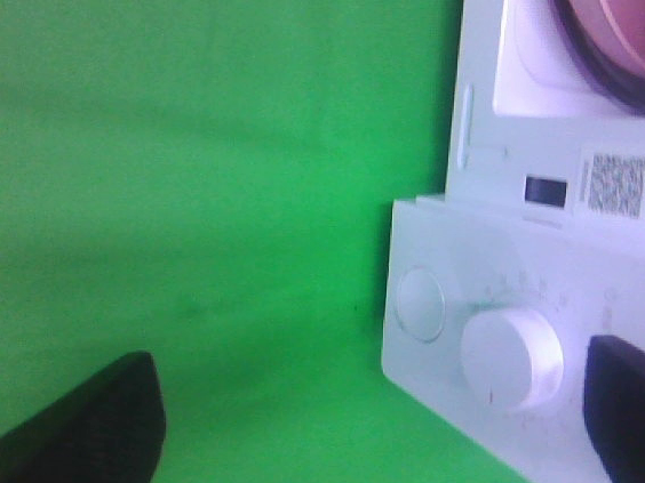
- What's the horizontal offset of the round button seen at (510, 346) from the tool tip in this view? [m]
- Just about 0.053 m to the right.
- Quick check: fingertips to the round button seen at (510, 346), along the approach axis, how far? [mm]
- I'd say 74 mm.
